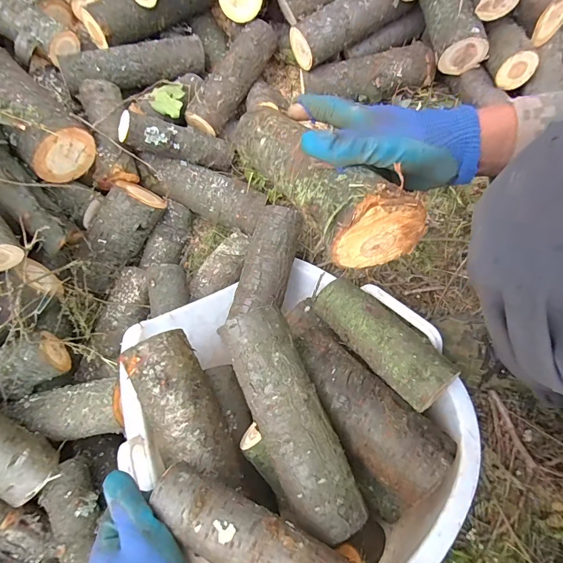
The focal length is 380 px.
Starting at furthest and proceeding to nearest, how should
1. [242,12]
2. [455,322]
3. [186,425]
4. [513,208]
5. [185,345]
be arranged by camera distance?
[242,12]
[455,322]
[185,345]
[186,425]
[513,208]

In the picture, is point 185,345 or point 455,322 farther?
point 455,322

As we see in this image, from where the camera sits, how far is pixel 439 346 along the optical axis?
0.480m

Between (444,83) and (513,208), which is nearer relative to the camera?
(513,208)

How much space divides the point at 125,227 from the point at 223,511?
1.463 ft

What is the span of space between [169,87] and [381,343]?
53.5 centimetres

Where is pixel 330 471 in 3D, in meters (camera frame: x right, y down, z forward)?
(0.048, 0.185, 0.366)

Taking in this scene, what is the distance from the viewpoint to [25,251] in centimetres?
49.8

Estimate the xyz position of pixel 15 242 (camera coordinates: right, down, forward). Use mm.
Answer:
(-340, -49, 480)

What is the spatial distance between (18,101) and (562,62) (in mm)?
884

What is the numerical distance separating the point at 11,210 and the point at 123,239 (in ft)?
0.503

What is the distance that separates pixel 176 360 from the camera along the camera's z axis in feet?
1.446

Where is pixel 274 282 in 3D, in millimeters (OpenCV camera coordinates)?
(-10, 2, 557)

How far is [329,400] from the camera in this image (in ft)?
1.427

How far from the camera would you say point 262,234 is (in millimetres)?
584

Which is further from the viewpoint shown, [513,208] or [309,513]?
[309,513]

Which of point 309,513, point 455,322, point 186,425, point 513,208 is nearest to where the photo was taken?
point 513,208

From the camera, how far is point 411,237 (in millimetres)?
322

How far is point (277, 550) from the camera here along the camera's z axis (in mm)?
311

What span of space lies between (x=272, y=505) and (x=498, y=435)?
335 millimetres

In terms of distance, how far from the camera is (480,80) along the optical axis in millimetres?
652

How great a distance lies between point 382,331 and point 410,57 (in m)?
0.499

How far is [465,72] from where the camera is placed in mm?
660
